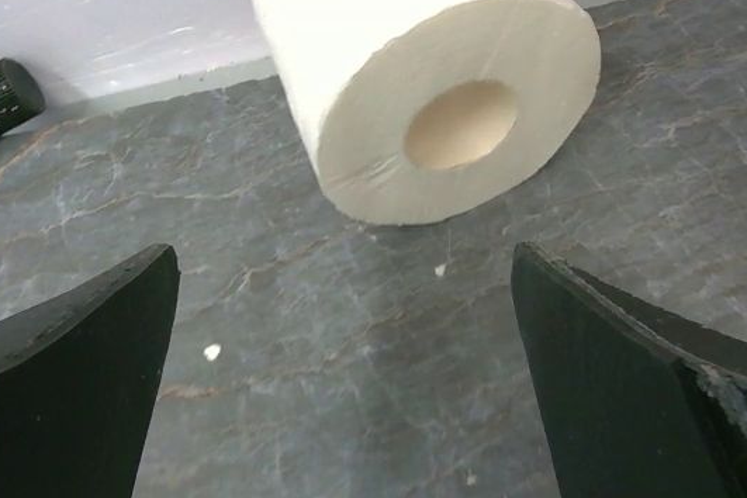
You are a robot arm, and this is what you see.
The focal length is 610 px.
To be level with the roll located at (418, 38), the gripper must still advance 5.7 centimeters.
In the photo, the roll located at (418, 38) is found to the right of the gripper.
